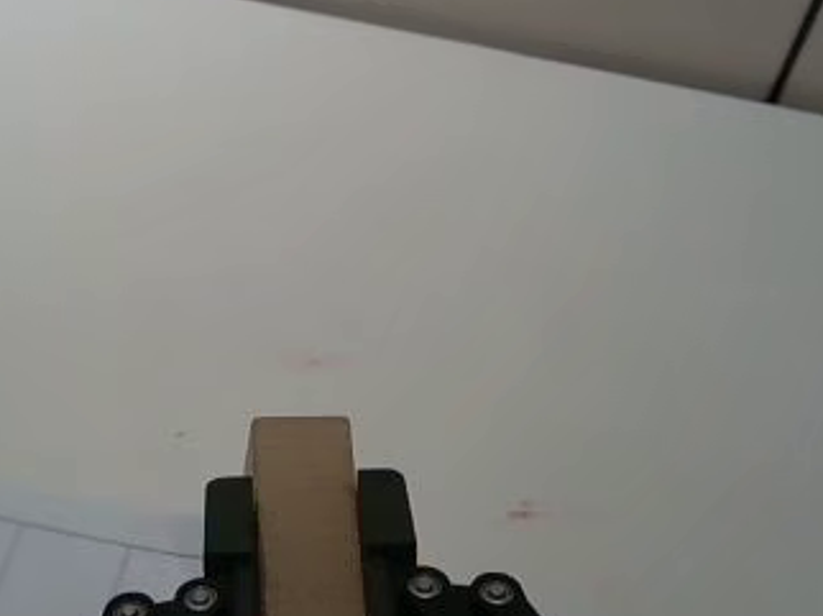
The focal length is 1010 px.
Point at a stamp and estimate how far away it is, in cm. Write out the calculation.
Pixel: (302, 566)
Opposite edges: (259, 564), (358, 559)
Size in pixels = sqrt((358 - 259)^2 + (564 - 559)^2) = 99 px
Real size ≈ 1.6 cm
Distance = focal length * real size / size in pixels = 1010 * 1.6 / 99 = 16.3 cm
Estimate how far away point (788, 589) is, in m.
0.28
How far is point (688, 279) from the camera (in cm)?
34.7
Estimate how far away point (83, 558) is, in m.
0.28
